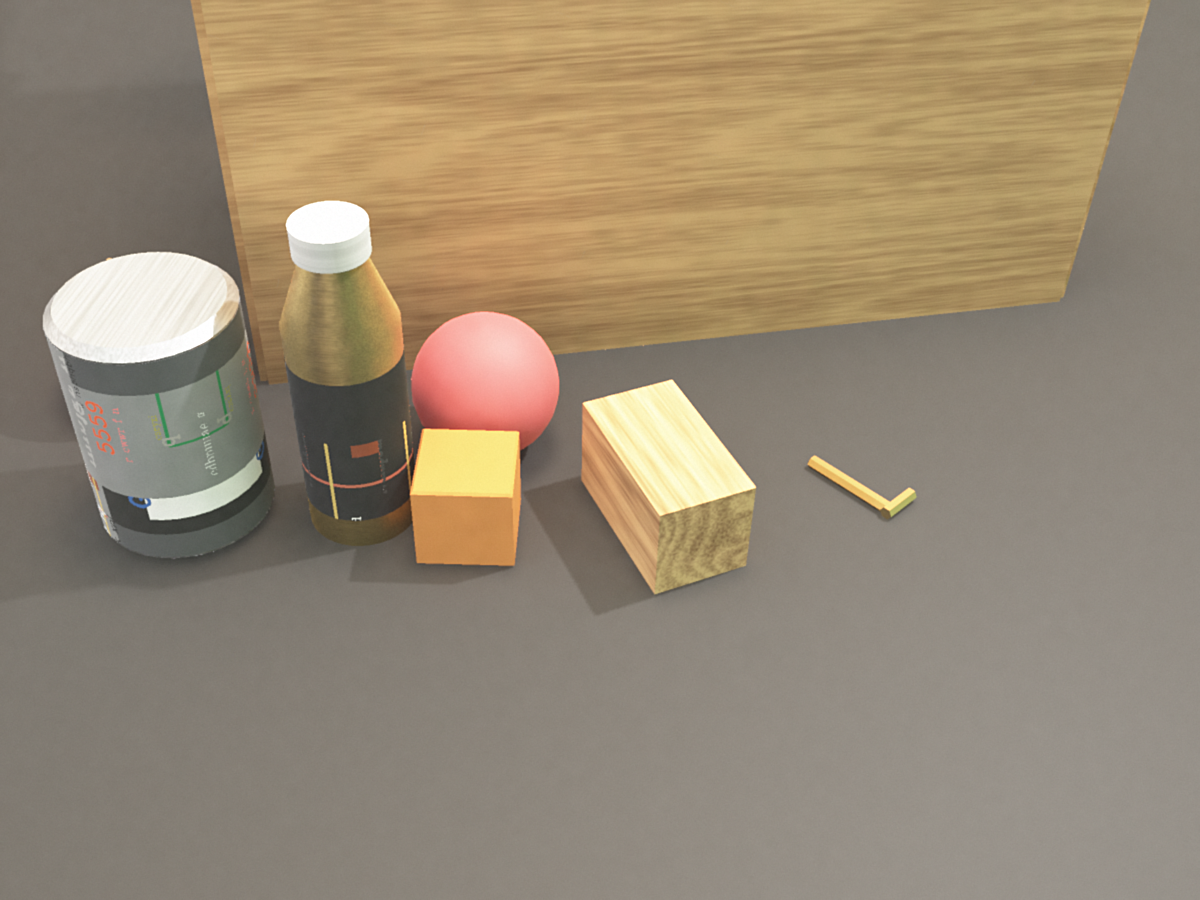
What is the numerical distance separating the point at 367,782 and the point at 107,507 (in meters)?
0.169

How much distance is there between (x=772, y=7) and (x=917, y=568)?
0.825 feet

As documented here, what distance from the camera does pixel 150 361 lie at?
0.494m

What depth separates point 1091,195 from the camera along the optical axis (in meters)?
0.688

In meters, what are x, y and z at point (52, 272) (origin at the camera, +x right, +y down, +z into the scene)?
(-0.299, -0.097, 0.728)

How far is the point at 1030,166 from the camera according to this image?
66.4 centimetres

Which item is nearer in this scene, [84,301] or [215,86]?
[84,301]

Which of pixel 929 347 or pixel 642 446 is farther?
pixel 929 347

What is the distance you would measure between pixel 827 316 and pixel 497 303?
0.578 ft

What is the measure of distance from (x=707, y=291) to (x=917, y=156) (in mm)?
121

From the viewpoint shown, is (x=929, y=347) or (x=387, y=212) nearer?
(x=387, y=212)

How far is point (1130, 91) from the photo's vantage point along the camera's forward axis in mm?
927

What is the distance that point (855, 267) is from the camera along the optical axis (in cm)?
68.3

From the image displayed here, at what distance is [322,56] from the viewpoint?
0.555 metres

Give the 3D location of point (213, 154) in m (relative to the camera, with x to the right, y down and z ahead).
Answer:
(-0.241, -0.185, 0.832)

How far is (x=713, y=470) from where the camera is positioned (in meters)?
0.546

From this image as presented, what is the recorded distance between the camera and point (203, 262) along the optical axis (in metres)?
0.538
